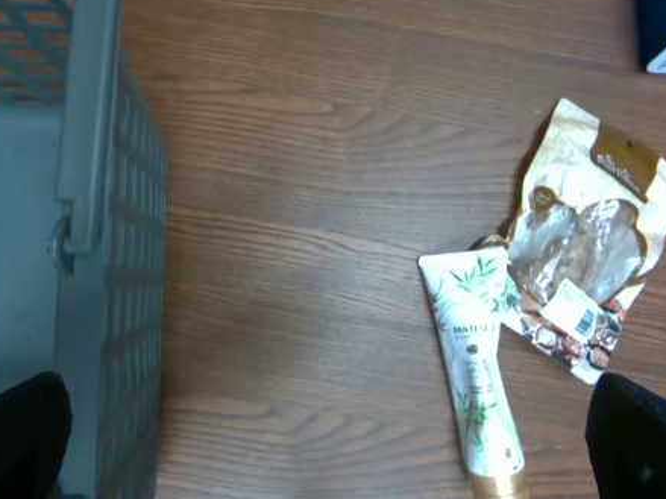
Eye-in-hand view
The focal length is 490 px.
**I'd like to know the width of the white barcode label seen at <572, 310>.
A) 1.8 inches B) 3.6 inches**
A)

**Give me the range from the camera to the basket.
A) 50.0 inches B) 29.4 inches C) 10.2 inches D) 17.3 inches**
D)

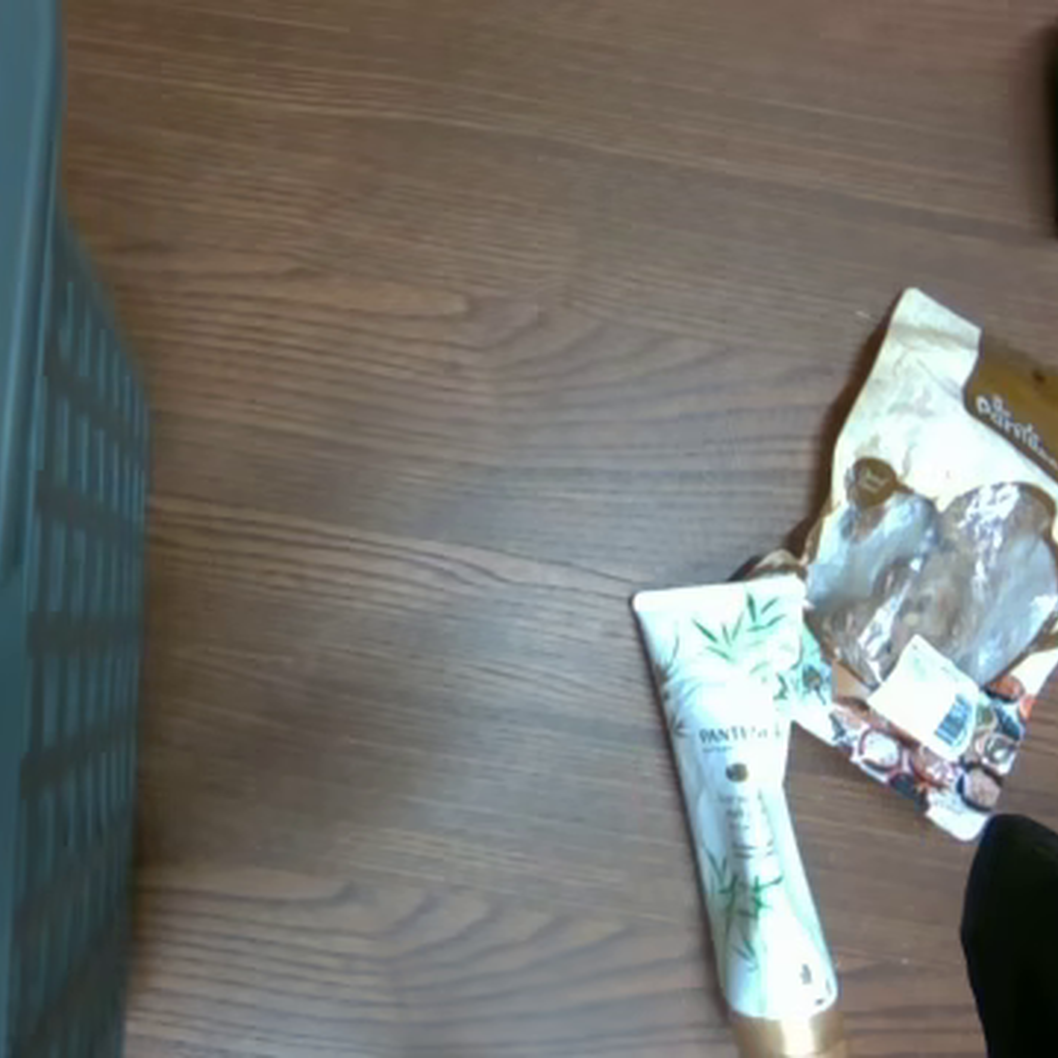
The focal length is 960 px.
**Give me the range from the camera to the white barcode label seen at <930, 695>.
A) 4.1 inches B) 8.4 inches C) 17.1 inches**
C)

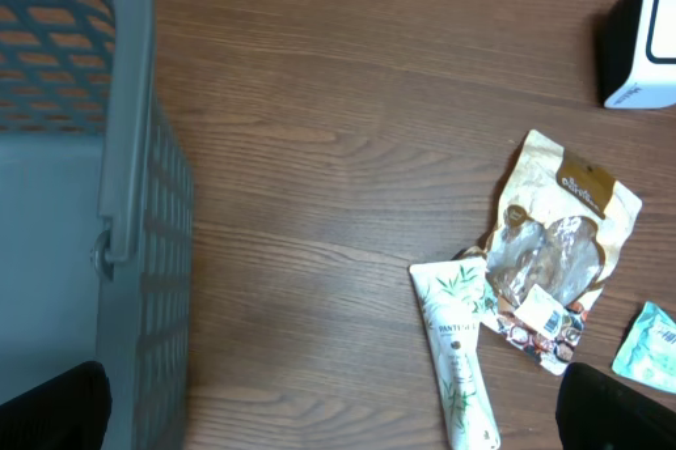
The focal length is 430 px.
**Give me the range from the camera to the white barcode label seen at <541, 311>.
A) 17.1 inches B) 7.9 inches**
A)

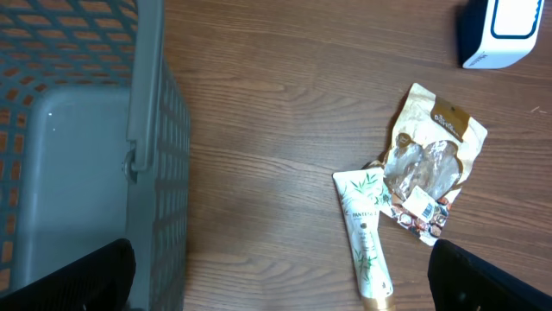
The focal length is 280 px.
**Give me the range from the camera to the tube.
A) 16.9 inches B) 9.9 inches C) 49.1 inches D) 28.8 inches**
A)

